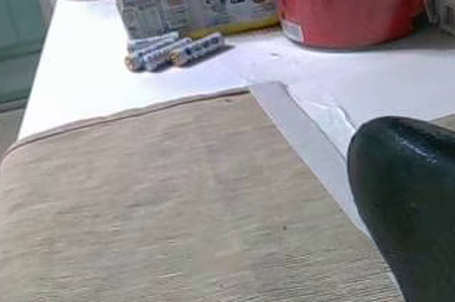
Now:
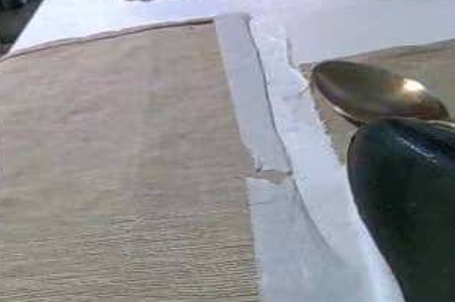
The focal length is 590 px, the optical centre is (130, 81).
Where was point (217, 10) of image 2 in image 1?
[246, 80]
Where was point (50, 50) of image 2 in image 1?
[71, 133]
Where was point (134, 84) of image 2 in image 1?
[192, 167]
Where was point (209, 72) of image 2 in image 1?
[273, 149]
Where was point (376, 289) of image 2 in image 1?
out of view
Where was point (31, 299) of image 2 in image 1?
out of view
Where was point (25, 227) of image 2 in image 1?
out of view
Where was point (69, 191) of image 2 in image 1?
out of view
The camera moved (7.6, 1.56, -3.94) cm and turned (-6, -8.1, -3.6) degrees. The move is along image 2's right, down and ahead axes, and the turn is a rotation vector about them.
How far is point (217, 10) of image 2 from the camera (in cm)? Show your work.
In image 1: (246, 80)
Lens distortion: small
With the camera's turn undone = (246, 80) rotated by (6, 8.1, 3.6) degrees = (338, 27)
Parallax in x = 338 − 217 = 121 px
Pixels from centre = 338 − 130 = 208 px
Depth = (focal length × move right − pixels from centre × move ahead) ÷ parallax = (590 × 7.6 − 208 × (-3.94)) ÷ 121 = (4484 − (-819.52)) ÷ 121 = 5303.52 ÷ 121 = 43.8 cm
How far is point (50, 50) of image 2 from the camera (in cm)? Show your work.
In image 1: (71, 133)
Lens distortion: small
With the camera's turn undone = (71, 133) rotated by (6, 8.1, 3.6) degrees = (154, 70)
Parallax in x = 154 − 50 = 104 px
Pixels from centre = 154 − 130 = 24 px
Depth = (focal length × move right − pixels from centre × move ahead) ÷ parallax = (590 × 7.6 − 24 × (-3.94)) ÷ 104 = (4484 − (-94.56)) ÷ 104 = 4578.56 ÷ 104 = 44.0 cm
